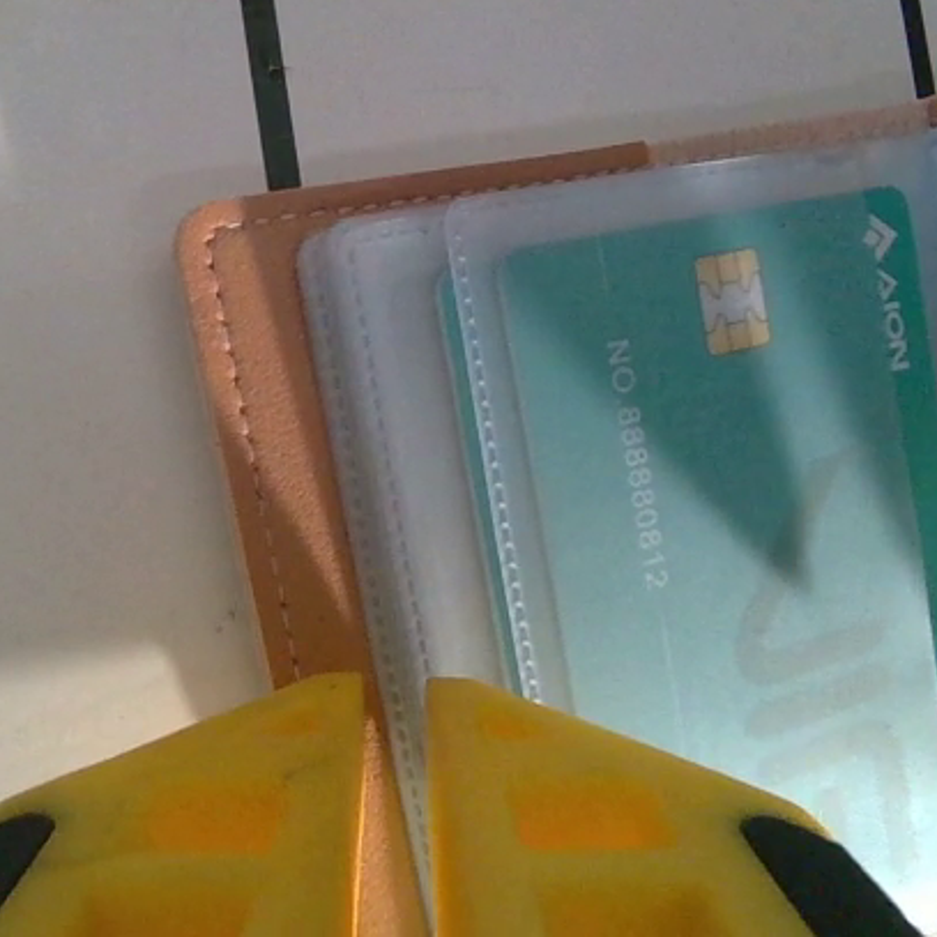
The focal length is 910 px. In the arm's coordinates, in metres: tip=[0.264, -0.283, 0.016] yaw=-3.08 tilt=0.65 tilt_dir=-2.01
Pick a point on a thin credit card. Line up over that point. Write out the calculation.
Thin credit card: pixel (728, 374)
Going straight down, the gripper lands at: (373, 708)
Offset right in the picture ~ 0.038 m
Offset up in the picture ~ 0.037 m
Picture right, in the arm's axes = (cos(yaw), sin(yaw)) = (cos(-3.08), sin(-3.08)) = (-0.998, -0.062)
Picture up, in the arm's axes = (-sin(yaw), cos(yaw)) = (0.062, -0.998)
Move = offset right * picture right + offset up * picture up = 0.038 * (-0.998, -0.062) + 0.037 * (0.062, -0.998) = (-0.036, -0.039) m
Target = tip + move = (0.264, -0.283) + (-0.036, -0.039) = (0.228, -0.322) m
Length of the move = sqrt((-0.036)**2 + (-0.039)**2) = 0.053 m
Lined up before the move (within 0.02 m)? 0.053 >= 0.02, so no
